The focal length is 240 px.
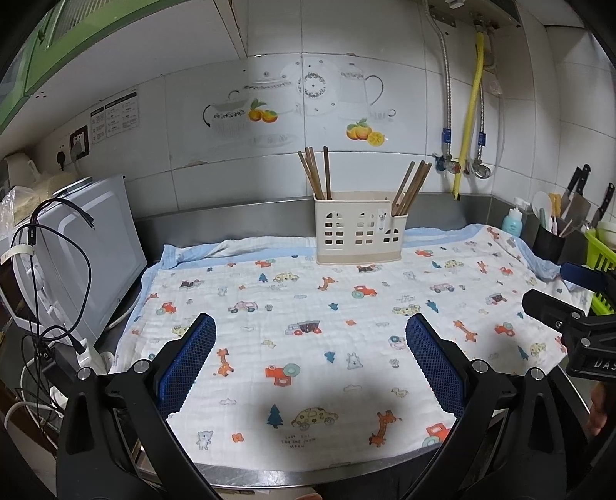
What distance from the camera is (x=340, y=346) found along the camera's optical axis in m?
0.316

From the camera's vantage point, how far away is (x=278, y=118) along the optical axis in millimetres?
475

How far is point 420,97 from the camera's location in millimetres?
482

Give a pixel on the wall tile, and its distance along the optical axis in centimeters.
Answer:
[144, 150], 44.3 centimeters

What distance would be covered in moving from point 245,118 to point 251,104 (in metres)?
0.037

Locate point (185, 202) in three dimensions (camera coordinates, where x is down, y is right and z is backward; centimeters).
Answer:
(-11.6, -31.3, -52.8)

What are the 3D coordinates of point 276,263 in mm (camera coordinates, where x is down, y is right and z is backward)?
(32, -75, -514)

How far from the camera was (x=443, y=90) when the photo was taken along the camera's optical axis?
1.554 feet

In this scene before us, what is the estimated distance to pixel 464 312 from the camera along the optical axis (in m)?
0.346

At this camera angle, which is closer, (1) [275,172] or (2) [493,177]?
(1) [275,172]

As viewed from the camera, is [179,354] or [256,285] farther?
[256,285]

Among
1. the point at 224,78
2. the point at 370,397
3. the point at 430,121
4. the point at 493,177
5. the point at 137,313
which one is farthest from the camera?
the point at 493,177

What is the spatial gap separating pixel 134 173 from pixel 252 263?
1.302ft

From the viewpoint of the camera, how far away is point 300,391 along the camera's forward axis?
25.3 centimetres

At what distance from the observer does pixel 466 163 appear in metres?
0.576

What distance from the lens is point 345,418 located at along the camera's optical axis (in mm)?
218

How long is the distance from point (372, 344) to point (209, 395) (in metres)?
0.235

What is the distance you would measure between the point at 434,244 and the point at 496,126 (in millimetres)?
493

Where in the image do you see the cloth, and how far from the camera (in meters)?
(347, 331), 0.341 meters
